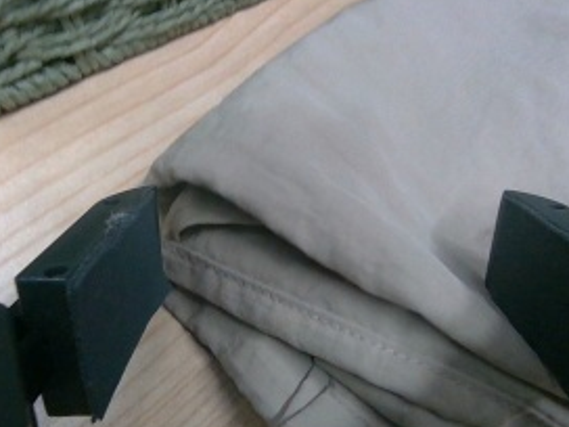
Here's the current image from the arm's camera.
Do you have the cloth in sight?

Yes

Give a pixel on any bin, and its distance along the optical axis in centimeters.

No bin in this image

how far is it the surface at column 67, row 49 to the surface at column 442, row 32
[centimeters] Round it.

About 11 cm

